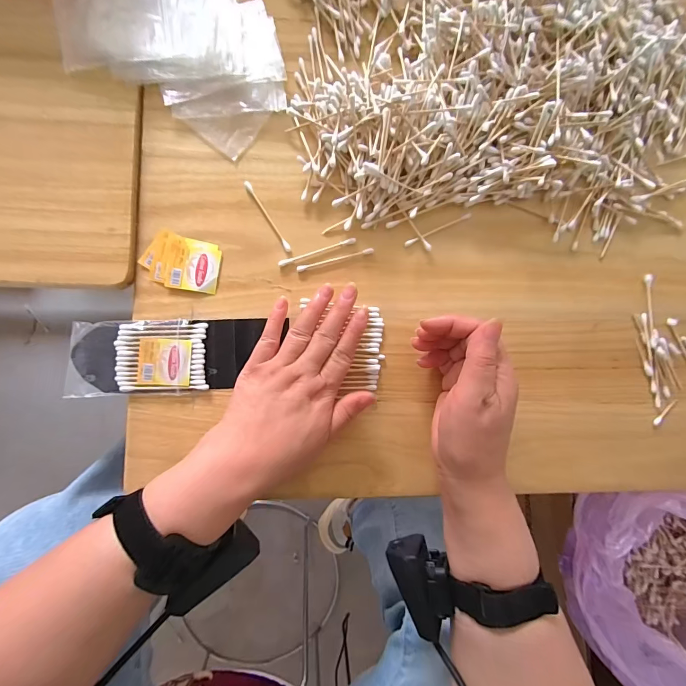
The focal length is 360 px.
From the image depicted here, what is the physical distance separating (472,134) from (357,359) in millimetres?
227

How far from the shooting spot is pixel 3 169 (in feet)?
0.992

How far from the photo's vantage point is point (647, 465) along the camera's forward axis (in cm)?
36.8

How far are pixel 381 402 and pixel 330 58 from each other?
0.320m

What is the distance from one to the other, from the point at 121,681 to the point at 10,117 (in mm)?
474

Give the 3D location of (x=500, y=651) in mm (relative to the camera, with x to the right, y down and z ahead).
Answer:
(109, 213, 251)

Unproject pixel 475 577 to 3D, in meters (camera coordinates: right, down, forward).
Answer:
(0.096, 0.170, 0.263)

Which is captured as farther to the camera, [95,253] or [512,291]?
[512,291]

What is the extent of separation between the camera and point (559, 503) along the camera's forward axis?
0.518 metres

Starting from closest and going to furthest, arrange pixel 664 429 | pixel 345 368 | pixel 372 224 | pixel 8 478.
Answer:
pixel 345 368
pixel 372 224
pixel 664 429
pixel 8 478

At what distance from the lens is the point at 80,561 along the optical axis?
8.97 inches

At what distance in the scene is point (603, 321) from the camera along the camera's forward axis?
360mm

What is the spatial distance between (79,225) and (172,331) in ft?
0.384

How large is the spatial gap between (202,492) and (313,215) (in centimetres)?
24.3

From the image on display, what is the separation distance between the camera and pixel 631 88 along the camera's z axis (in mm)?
341

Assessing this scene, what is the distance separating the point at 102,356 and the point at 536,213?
42.2 cm

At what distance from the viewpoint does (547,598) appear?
0.253m

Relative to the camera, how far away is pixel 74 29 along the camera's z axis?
30.3 centimetres

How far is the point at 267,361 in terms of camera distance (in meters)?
0.290

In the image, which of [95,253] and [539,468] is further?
[539,468]

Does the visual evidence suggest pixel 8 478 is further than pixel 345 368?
Yes

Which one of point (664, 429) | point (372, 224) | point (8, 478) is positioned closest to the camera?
point (372, 224)

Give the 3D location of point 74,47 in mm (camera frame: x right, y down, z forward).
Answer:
(-224, -247, 305)
